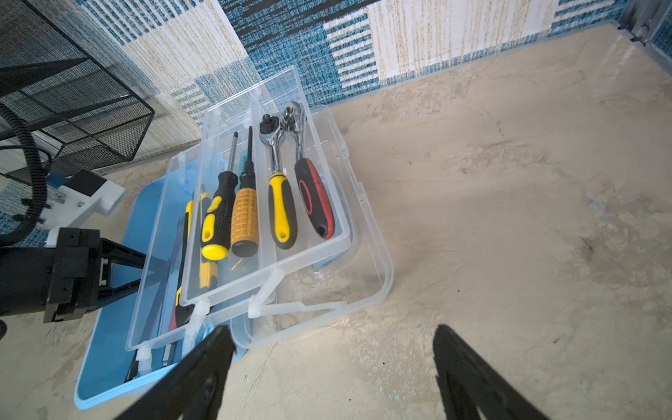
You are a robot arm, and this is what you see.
Is the black-and-yellow screwdriver near (215, 235) sitting left or right of the fingertips?
=> left
Along the gripper's pointing direction, would the black-and-yellow screwdriver near (215, 235) lie beyond a 150 millimetres advance?
=> no
